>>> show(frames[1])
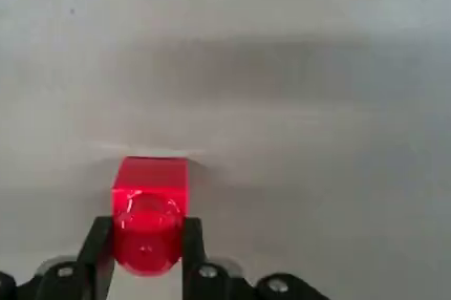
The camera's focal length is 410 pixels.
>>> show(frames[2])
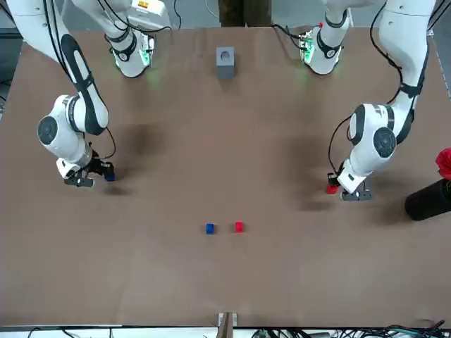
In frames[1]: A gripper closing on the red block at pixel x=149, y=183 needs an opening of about 0.027 m.
